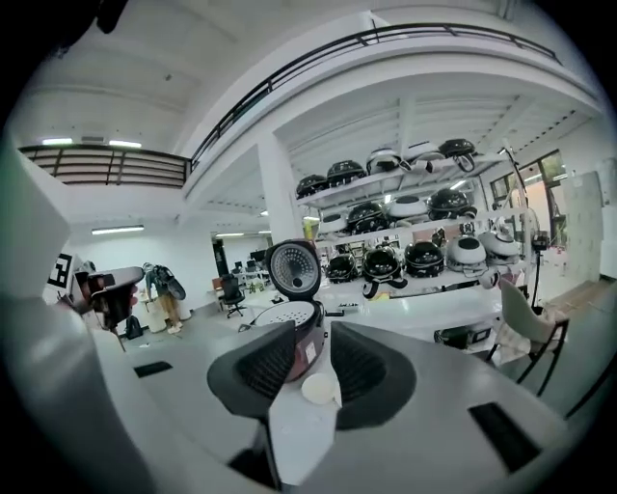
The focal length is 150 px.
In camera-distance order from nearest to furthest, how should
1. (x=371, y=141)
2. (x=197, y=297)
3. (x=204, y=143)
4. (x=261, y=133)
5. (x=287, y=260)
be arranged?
(x=287, y=260) < (x=261, y=133) < (x=371, y=141) < (x=204, y=143) < (x=197, y=297)

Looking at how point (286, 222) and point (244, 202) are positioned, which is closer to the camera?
point (286, 222)

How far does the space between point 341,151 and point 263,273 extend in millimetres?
5365

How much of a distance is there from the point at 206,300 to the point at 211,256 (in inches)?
54.33

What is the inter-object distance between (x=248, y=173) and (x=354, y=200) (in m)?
1.935

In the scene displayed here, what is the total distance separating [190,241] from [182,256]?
485mm

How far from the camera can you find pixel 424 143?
0.786 metres

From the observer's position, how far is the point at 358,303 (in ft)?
5.589

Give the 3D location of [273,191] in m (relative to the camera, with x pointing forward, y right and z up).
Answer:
(1.309, -0.368, 0.576)

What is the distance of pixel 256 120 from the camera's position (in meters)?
1.251

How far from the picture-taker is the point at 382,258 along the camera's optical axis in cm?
120.5

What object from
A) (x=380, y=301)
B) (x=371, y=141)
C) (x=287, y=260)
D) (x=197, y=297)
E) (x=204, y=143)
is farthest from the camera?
(x=197, y=297)

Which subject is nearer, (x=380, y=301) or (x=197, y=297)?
(x=380, y=301)

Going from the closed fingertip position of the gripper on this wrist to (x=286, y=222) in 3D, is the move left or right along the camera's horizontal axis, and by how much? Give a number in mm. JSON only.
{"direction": "left", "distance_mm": 220}

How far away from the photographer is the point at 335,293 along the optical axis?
4.179 ft

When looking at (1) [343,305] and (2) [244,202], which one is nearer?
(1) [343,305]

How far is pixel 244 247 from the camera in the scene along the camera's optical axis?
6.311 m

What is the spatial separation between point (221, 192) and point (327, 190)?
267.6cm

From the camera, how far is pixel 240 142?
1.433m

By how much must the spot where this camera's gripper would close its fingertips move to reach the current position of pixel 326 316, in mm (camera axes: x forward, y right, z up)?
(1076, 130, -502)

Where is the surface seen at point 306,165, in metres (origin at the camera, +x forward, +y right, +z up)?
(2.503, -0.109, 1.621)

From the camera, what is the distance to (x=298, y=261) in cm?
65.1

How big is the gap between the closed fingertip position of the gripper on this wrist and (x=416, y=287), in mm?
1198

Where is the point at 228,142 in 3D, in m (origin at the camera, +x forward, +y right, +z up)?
(1.456, -1.057, 1.397)

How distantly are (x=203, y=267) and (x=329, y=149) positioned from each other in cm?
450.8

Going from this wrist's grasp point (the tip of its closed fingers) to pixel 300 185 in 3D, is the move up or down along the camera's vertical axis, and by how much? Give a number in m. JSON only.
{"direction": "up", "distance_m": 0.658}

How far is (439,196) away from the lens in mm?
890
